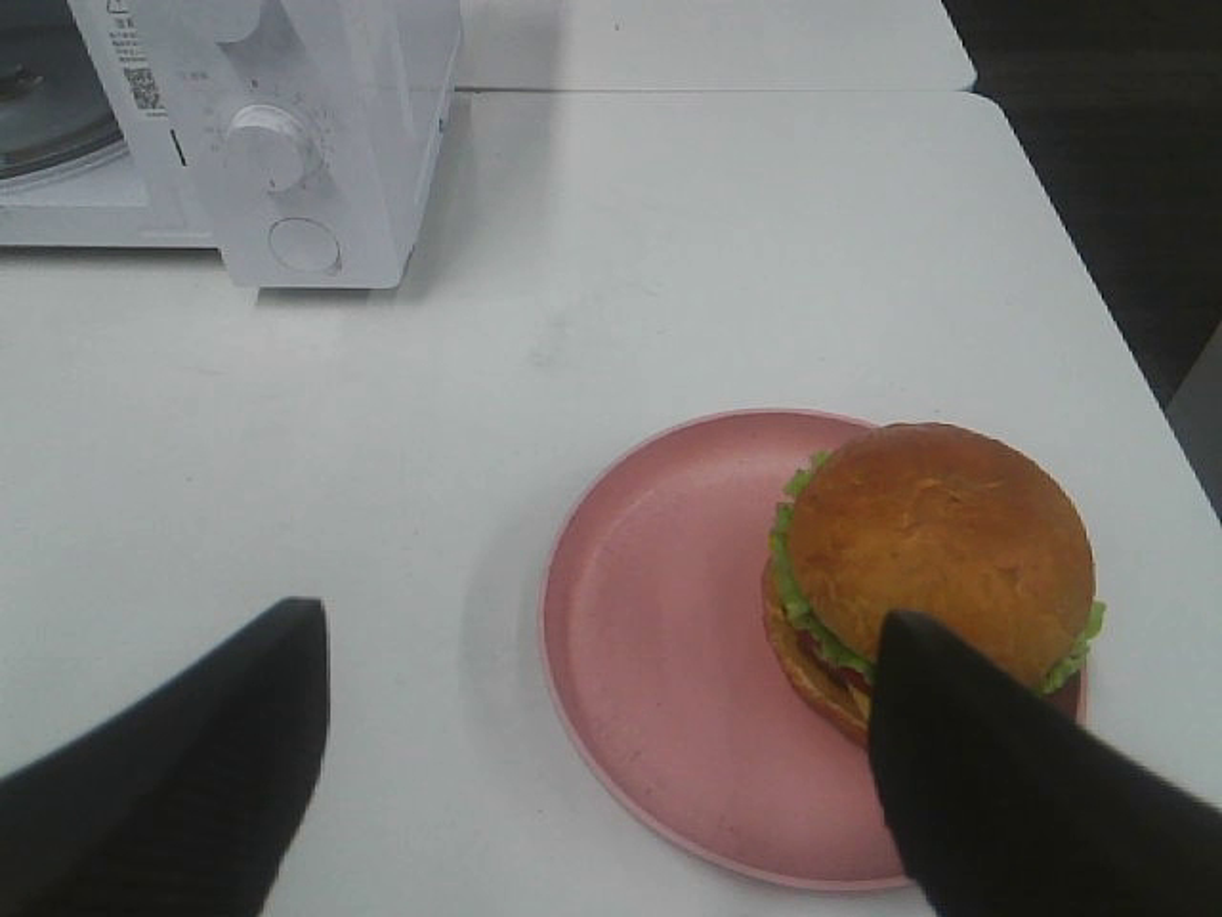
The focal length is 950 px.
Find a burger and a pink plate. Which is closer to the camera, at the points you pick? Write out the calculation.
Burger: pixel (930, 543), depth ≈ 30.8 cm
Pink plate: pixel (657, 650), depth ≈ 38.6 cm
Comparison: 30.8 < 38.6
Closer to the camera: burger
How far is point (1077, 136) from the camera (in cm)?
180.5
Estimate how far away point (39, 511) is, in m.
0.446
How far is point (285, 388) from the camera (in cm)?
49.8
